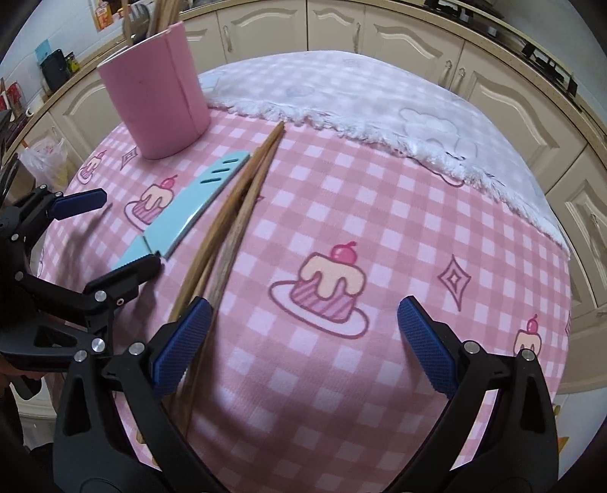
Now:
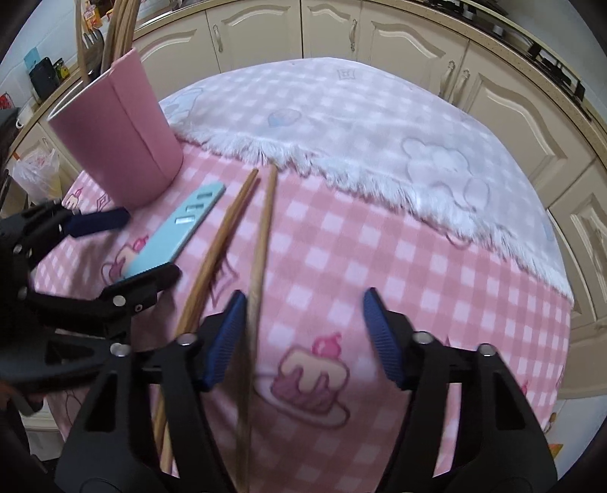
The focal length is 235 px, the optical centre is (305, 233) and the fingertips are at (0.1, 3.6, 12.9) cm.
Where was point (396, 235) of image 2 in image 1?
[398, 170]
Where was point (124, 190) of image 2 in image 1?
[158, 137]
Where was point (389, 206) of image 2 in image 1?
[390, 151]
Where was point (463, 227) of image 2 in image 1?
[455, 170]
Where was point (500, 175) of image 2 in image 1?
[488, 142]
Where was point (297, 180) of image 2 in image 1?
[313, 132]
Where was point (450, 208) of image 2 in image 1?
[442, 154]
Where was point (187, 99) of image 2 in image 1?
[210, 79]
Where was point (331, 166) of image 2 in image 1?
[341, 121]
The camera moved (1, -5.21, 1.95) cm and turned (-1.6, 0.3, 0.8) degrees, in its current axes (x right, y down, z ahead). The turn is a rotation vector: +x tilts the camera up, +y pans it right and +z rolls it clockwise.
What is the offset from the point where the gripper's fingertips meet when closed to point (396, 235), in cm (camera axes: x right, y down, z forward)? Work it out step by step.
Same point in image 1: (398, 170)
Lens distortion: too large to triangulate
Depth by eye ≈ 13.8 cm
Right of the camera ≈ 5.6 cm
Down from the camera ≈ 0.1 cm
Offset = (right, down, depth) - fingertips = (5.6, 0.1, 13.8) - (0.1, 3.6, 12.9) = (5.5, -3.5, 0.9) cm
Between the fingers? no
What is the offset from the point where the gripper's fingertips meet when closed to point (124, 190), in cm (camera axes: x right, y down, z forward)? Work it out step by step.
Same point in image 1: (158, 137)
Lens distortion: too large to triangulate
Depth by eye ≈ 13.6 cm
Right of the camera ≈ -13.8 cm
Down from the camera ≈ -3.3 cm
Offset = (right, down, depth) - fingertips = (-13.8, -3.3, 13.6) - (0.1, 3.6, 12.9) = (-13.9, -6.9, 0.7) cm
Between the fingers? no
